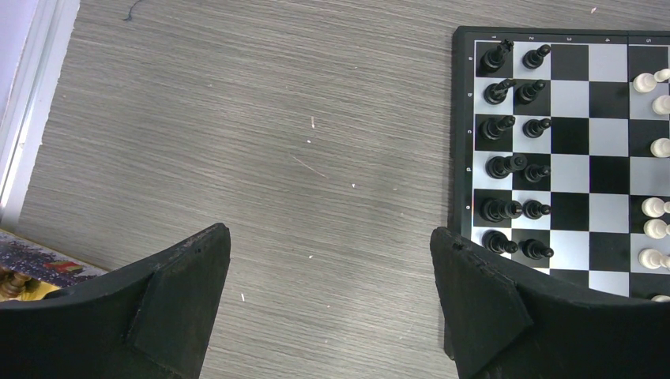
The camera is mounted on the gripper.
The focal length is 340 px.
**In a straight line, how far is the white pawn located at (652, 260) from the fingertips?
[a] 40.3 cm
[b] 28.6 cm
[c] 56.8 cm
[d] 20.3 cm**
b

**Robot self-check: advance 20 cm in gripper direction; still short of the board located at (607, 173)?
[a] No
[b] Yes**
a

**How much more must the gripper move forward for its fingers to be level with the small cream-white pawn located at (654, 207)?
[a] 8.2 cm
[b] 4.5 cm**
a

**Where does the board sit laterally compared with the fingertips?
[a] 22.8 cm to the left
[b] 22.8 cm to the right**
b

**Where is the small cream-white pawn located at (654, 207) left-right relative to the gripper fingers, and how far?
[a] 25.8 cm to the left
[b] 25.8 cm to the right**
b

